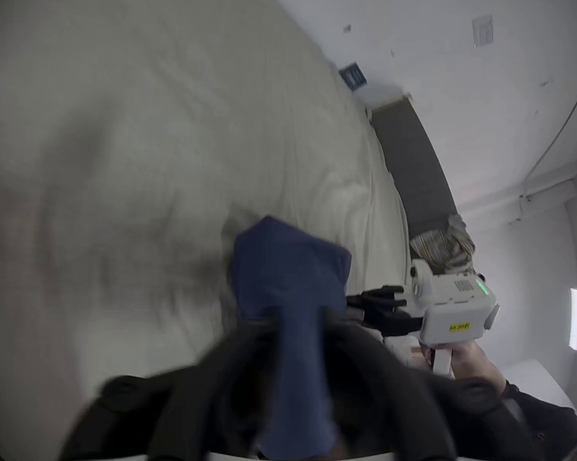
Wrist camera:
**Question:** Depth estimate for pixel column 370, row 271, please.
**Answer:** Roughly 46.4 cm from the viewpoint.

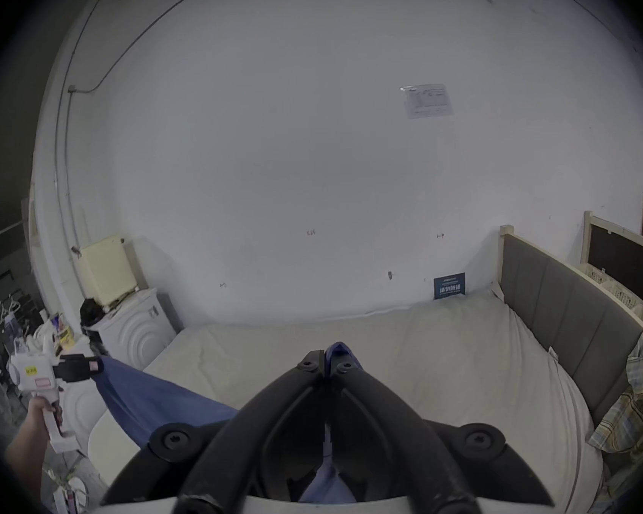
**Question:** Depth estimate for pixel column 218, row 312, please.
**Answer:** Roughly 135.0 cm from the viewpoint.

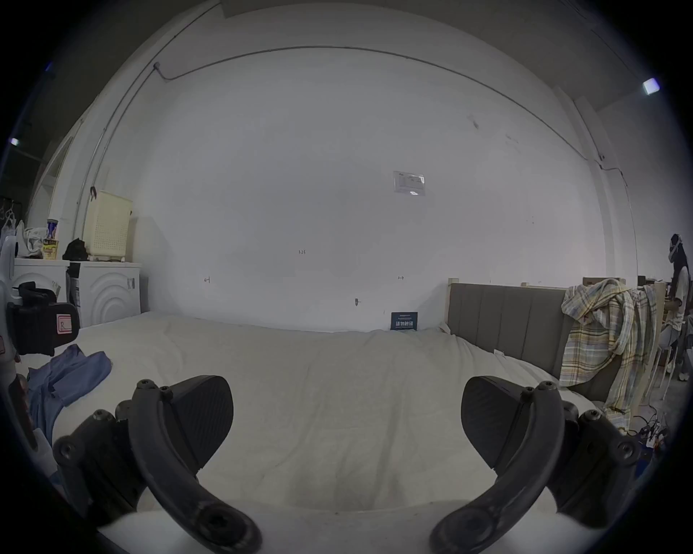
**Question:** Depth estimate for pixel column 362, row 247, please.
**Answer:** Roughly 122.8 cm from the viewpoint.

